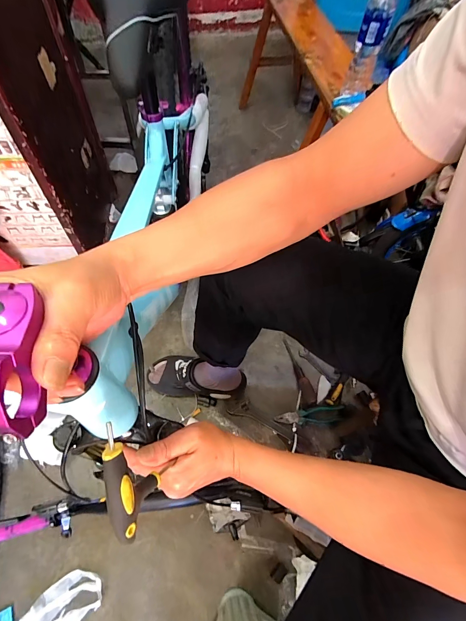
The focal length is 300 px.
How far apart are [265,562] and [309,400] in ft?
1.30

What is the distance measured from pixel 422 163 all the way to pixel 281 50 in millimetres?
2647

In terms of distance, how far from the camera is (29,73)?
73.8cm

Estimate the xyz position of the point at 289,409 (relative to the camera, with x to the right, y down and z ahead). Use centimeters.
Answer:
(15.2, 28.1, 82.6)

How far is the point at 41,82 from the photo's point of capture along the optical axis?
78.8 centimetres

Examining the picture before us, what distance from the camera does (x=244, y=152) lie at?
158.4 centimetres

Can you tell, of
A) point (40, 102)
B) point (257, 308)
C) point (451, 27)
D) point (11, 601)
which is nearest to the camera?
point (451, 27)

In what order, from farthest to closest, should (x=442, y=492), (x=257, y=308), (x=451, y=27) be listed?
(x=257, y=308), (x=442, y=492), (x=451, y=27)

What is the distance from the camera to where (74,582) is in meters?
0.58

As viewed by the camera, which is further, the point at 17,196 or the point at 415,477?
the point at 17,196

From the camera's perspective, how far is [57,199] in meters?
0.78

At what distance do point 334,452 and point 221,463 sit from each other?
22.17 inches

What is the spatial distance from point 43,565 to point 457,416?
86.5 centimetres

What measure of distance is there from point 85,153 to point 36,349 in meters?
1.09

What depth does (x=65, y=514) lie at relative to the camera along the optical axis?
1.710 feet

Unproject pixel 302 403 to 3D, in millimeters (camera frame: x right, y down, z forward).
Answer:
(186, 262, 821)

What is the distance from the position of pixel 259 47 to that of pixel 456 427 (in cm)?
182.8

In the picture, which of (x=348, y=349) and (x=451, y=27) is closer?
(x=451, y=27)

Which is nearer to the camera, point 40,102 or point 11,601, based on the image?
point 11,601

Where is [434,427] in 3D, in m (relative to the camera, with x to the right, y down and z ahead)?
(0.255, 0.154, 0.391)

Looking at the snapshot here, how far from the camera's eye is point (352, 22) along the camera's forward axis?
4.624ft

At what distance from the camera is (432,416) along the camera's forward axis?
387 mm

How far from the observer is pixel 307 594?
0.41 meters
